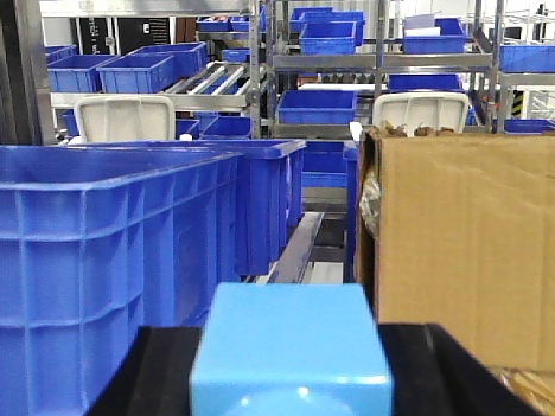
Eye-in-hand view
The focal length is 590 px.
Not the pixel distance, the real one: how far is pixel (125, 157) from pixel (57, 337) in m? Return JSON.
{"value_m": 0.422}
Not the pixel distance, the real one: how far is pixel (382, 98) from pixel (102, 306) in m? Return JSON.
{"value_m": 1.939}
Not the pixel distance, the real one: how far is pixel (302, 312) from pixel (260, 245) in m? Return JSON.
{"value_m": 0.619}
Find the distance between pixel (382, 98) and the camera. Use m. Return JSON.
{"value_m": 2.163}
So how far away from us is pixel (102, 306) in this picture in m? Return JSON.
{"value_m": 0.343}
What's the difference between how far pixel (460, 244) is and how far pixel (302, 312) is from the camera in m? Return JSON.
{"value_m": 0.282}
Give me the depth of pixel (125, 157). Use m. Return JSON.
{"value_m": 0.721}
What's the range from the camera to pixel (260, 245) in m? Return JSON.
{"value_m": 0.719}
